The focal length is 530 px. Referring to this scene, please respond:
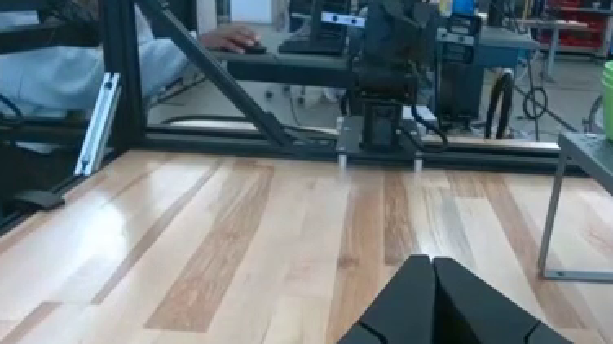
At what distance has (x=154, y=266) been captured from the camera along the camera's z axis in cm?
48.5

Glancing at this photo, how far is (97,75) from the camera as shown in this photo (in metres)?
0.836

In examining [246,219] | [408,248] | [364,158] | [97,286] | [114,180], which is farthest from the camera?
[364,158]

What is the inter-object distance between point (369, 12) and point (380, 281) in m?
0.277

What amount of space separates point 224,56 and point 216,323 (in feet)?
2.795

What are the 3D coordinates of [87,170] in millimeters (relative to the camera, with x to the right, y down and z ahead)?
(-265, -1, 690)

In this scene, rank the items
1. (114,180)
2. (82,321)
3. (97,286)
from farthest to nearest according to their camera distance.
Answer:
(114,180)
(97,286)
(82,321)

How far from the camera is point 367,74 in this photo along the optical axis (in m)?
0.703

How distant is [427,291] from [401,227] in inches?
19.13

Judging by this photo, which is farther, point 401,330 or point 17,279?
point 17,279

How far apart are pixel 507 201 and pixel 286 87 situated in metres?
0.665

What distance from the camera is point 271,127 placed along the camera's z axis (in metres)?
0.762

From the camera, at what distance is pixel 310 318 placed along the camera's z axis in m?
0.408

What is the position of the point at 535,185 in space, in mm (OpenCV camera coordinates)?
(312, 18, 684)

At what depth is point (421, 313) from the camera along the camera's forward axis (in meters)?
0.076

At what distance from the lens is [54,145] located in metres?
0.786

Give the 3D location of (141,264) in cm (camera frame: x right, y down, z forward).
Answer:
(-14.3, 8.3, 48.8)

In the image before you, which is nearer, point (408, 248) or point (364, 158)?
point (408, 248)

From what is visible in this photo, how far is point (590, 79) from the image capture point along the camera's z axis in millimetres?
3482

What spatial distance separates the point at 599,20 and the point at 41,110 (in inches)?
148.32

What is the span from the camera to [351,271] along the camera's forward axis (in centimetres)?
47.7

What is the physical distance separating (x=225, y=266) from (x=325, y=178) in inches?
9.75

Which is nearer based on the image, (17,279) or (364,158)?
(17,279)
